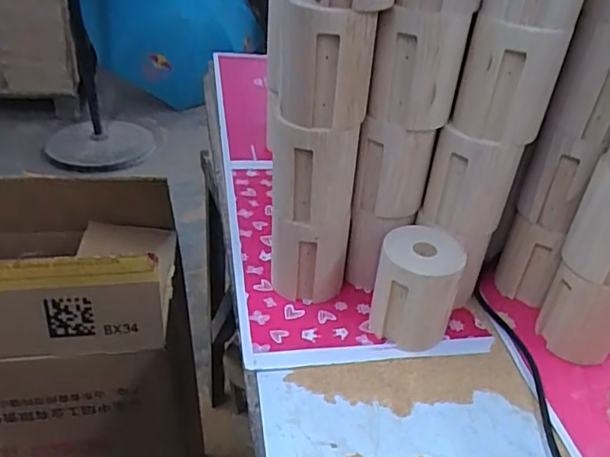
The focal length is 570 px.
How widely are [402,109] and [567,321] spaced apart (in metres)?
0.264

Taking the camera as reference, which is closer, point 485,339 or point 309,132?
point 309,132

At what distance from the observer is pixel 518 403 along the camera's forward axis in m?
0.515

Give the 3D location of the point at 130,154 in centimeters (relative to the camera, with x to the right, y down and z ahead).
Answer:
(-66.1, -27.8, 225.1)

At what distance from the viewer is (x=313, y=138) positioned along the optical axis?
1.688ft

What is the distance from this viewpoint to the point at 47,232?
0.881 metres

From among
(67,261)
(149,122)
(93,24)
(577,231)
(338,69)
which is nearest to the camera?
(338,69)

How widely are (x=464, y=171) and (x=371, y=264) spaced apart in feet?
0.482

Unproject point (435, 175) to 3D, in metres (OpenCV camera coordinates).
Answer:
(0.128, -0.052, 0.562)

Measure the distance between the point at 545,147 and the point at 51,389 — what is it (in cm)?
63.4

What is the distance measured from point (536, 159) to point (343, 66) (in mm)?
234

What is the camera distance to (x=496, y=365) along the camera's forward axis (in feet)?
1.809

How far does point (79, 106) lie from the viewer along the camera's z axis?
246.0 centimetres

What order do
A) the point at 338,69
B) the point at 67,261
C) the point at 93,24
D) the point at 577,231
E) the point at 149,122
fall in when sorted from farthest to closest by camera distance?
the point at 149,122 → the point at 93,24 → the point at 67,261 → the point at 577,231 → the point at 338,69

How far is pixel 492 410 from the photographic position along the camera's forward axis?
508mm

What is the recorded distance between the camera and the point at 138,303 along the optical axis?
677mm

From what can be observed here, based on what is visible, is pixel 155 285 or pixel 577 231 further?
pixel 155 285

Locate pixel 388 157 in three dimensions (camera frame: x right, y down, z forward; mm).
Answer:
(81, -68, 553)

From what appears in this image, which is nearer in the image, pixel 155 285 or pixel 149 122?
pixel 155 285

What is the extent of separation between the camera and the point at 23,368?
691 millimetres

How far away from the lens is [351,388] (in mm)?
516

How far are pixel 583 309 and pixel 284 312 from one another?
11.66 inches

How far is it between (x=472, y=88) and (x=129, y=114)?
8.061 ft
